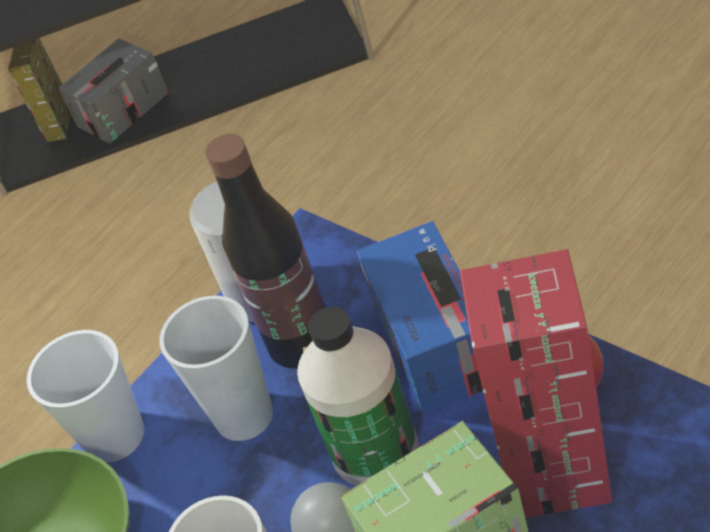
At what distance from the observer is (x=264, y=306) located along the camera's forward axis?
1.075m

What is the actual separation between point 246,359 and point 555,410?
0.256 metres

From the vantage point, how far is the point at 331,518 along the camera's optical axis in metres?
0.967

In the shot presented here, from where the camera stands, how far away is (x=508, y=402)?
2.906 ft

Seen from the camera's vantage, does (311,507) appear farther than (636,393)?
No

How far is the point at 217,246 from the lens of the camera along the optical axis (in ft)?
3.616

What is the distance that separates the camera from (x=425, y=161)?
7.020 ft

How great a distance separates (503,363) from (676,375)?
9.78 inches

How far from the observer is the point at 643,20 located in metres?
2.251

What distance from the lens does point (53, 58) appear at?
8.350ft

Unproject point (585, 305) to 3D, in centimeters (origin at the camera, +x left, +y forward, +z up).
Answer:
(-32.2, 187.9, -5.5)

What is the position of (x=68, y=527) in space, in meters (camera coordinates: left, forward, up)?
(0.228, 1.072, -0.209)

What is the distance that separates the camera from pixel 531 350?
2.781 ft

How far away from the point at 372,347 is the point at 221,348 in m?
0.172

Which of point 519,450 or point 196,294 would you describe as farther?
point 196,294

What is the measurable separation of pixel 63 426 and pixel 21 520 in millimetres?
86

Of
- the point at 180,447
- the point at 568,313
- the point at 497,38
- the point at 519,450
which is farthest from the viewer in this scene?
the point at 497,38
